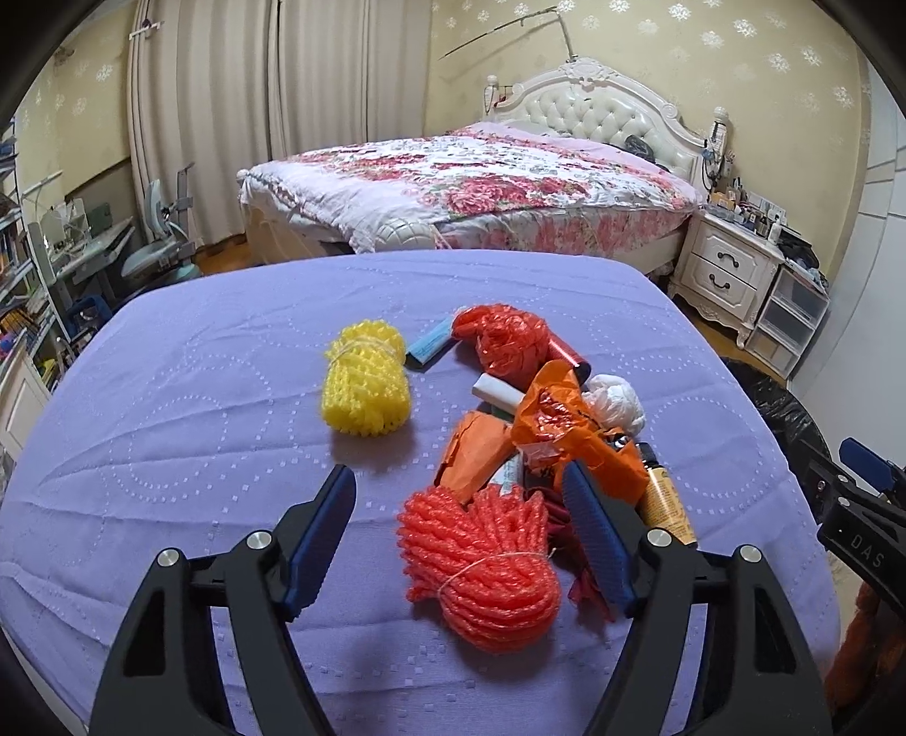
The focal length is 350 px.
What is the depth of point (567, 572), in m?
0.142
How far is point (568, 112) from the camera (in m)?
1.741
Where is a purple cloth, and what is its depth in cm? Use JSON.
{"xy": [184, 433], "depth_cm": 18.8}
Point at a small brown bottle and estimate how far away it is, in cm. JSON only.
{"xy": [662, 509], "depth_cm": 14.6}
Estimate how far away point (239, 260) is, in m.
1.932
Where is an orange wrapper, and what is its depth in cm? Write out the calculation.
Pixel: (479, 445)
Edges: (450, 440), (495, 471)
Size in the image = √((495 - 450)² + (471 - 440)²) = 55 px
Actual size ≈ 2.8 cm
Depth = focal length · actual size / size in the image = 350 · 2.8 / 55 = 17.8 cm
